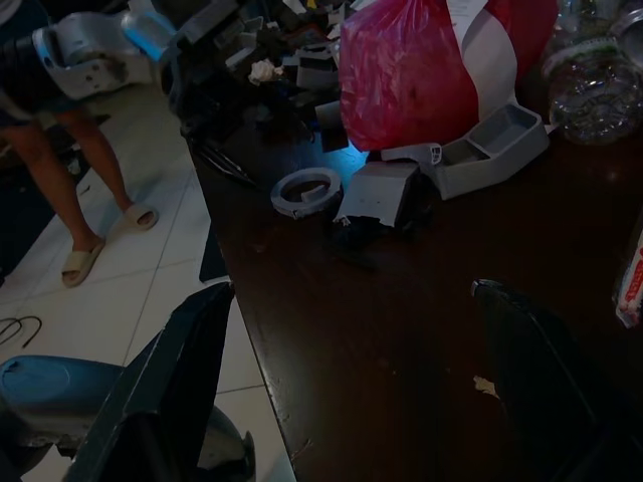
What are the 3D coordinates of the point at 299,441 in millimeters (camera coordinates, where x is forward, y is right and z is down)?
(218, -11, 112)

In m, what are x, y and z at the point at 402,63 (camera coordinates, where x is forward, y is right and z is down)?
(0.337, 0.069, -0.144)

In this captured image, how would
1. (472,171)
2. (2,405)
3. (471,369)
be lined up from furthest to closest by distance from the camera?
(2,405), (472,171), (471,369)

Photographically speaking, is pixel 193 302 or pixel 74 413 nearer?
pixel 193 302

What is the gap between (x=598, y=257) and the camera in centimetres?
24.9

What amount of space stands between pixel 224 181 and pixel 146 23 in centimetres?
17.4

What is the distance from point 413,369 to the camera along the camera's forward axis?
0.228m

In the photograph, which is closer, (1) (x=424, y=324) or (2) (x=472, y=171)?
(1) (x=424, y=324)

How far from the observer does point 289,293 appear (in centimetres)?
30.1

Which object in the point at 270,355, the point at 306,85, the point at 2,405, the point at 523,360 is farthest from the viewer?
the point at 306,85

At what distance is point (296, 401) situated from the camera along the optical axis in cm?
23.6

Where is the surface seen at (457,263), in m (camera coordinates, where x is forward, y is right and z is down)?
(0.275, 0.094, 0.019)

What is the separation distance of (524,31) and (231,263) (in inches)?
13.54

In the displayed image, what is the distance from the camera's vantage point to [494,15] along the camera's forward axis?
353mm

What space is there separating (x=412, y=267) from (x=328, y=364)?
0.295ft

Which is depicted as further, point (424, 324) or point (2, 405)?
point (2, 405)

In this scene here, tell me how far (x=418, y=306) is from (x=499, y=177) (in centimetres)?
13.7

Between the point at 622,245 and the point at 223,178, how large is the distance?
0.382 m

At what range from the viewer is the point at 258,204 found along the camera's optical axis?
408 millimetres

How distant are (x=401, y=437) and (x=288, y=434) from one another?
2.46 inches

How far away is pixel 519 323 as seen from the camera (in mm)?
86

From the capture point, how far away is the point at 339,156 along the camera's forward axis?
43.7 cm

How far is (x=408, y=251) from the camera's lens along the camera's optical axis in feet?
0.975
